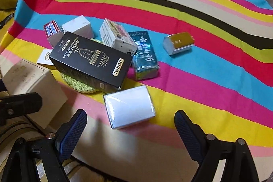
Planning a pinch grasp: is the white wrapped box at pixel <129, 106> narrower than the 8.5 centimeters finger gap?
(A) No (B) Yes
B

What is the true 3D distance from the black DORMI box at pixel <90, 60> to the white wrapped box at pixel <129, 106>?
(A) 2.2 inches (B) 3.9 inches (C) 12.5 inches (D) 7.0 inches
A

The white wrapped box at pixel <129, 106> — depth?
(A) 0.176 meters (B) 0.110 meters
B

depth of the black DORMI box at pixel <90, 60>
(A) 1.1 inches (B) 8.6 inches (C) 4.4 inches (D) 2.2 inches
C

